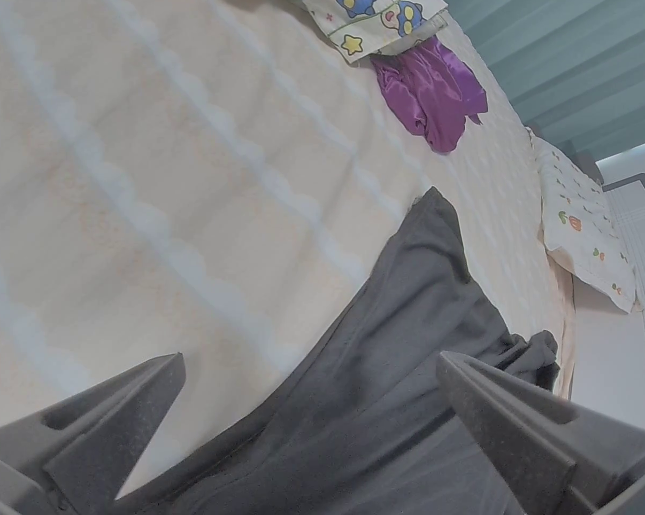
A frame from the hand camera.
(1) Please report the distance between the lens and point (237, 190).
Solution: 16 centimeters.
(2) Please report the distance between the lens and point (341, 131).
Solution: 22 centimeters.
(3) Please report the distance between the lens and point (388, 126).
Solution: 27 centimeters.
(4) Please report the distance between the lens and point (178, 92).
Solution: 14 centimeters.
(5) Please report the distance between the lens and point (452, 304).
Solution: 25 centimeters.
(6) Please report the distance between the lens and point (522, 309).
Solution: 42 centimeters.
